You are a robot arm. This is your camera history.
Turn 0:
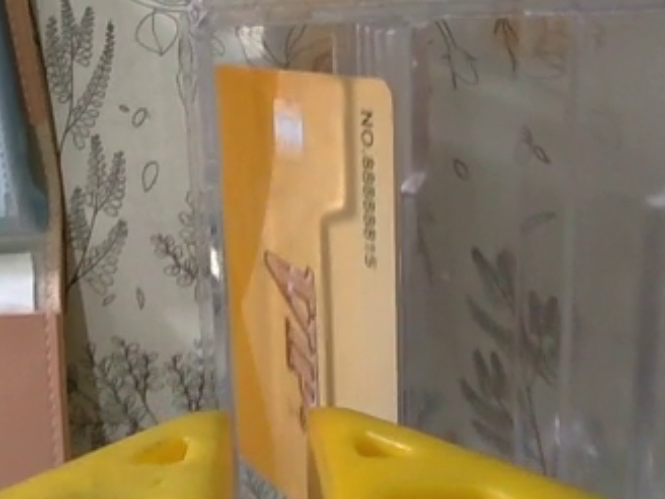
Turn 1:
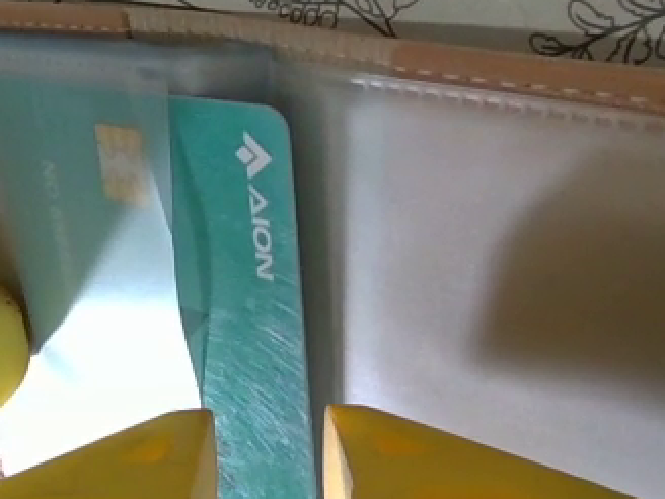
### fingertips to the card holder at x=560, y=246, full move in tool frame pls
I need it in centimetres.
Right by 3.2 centimeters, up by 2.5 centimeters and forward by 0.4 centimeters.

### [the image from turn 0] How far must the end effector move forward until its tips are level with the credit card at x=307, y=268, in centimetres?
Roughly 4.6 centimeters.

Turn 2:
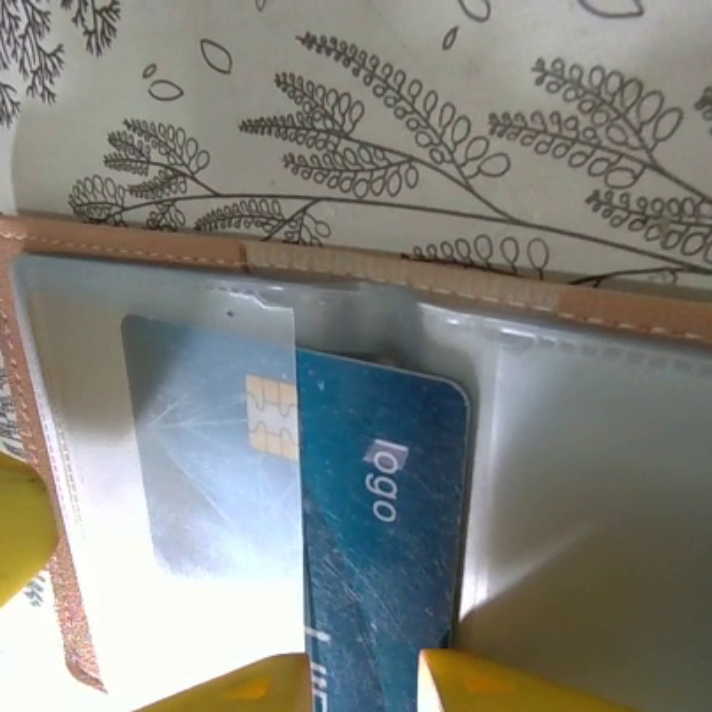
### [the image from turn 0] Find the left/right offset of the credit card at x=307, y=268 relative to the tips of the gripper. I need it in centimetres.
Right by 0.7 centimeters.

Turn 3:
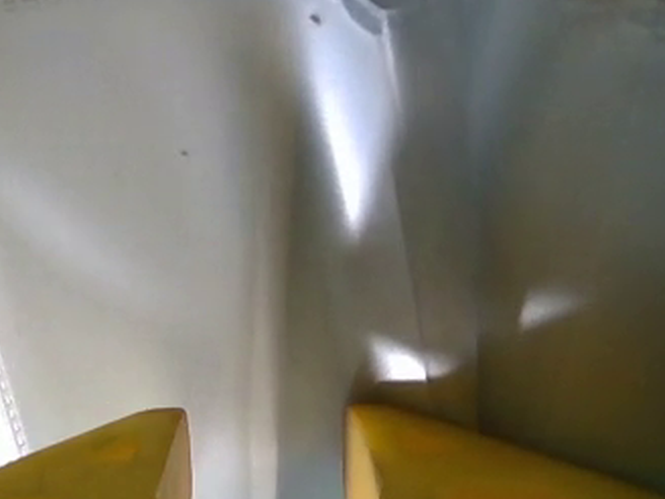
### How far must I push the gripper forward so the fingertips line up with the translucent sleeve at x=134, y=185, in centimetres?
Roughly 1.2 centimeters.

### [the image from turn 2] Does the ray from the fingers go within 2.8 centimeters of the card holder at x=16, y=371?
No.

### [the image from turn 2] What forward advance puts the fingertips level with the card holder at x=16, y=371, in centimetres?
Roughly 5.1 centimeters.

